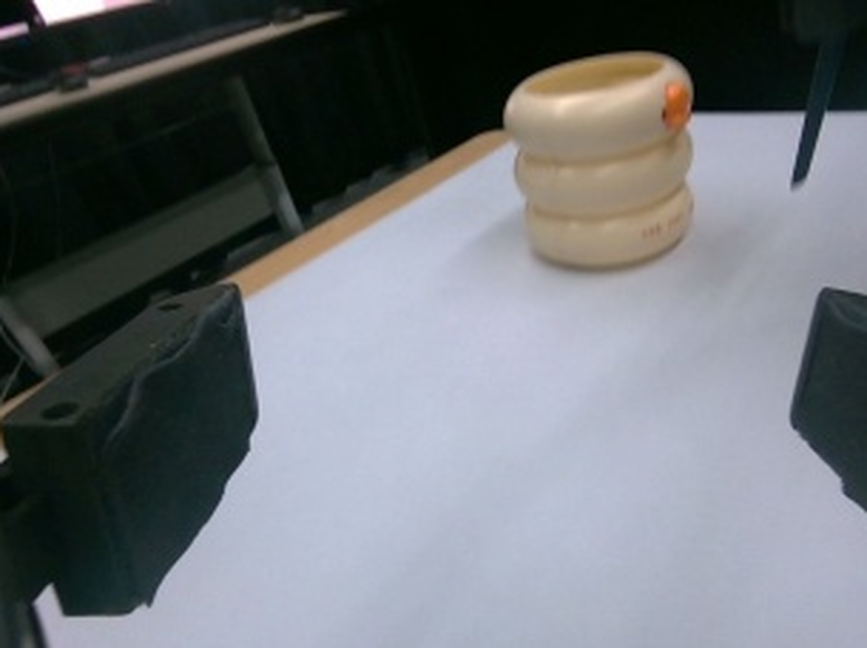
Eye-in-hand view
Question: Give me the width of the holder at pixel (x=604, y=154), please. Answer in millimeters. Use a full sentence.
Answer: The breadth of the holder at pixel (x=604, y=154) is about 99 millimetres.

